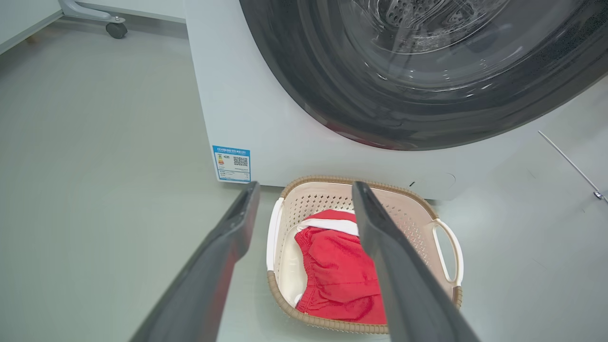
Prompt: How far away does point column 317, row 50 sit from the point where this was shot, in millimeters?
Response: Approximately 299 mm

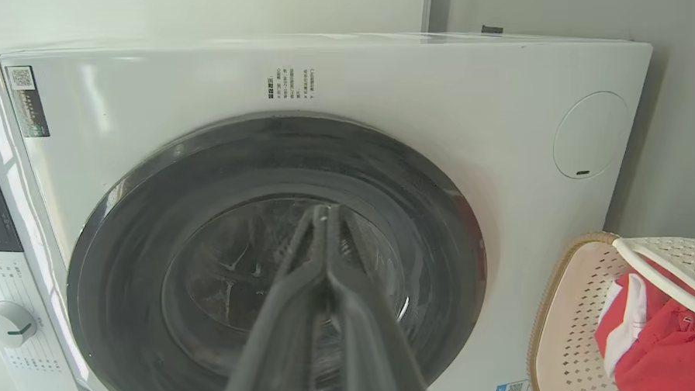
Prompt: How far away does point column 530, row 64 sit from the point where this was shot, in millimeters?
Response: Approximately 430 mm

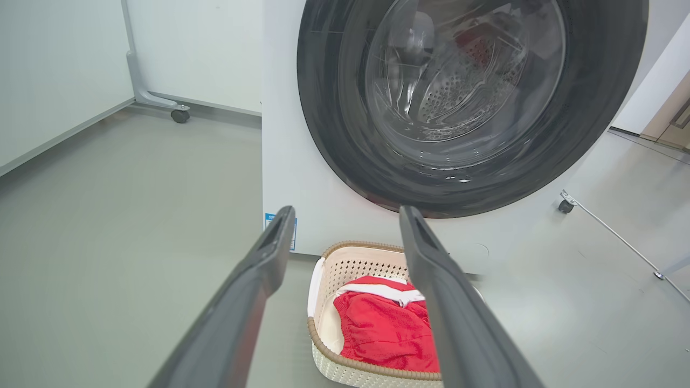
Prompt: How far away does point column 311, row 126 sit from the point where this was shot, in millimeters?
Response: Approximately 448 mm

